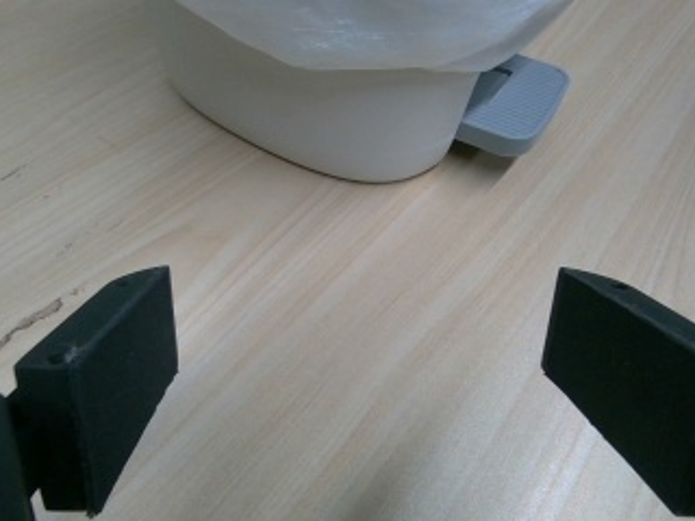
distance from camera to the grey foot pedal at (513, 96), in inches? 9.0
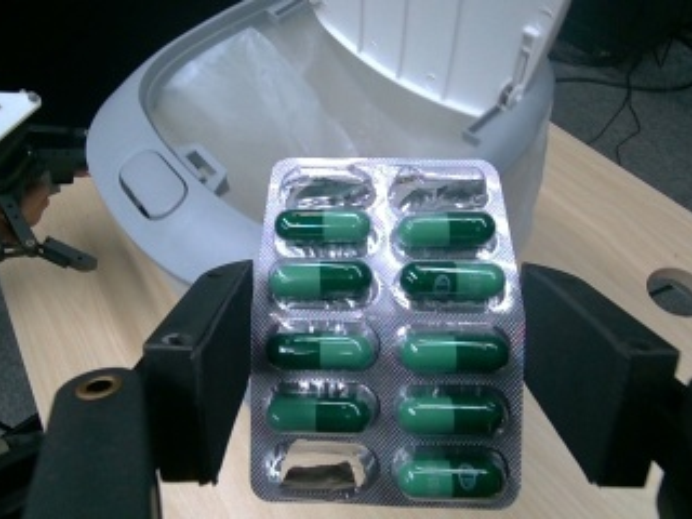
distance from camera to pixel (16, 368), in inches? 47.1
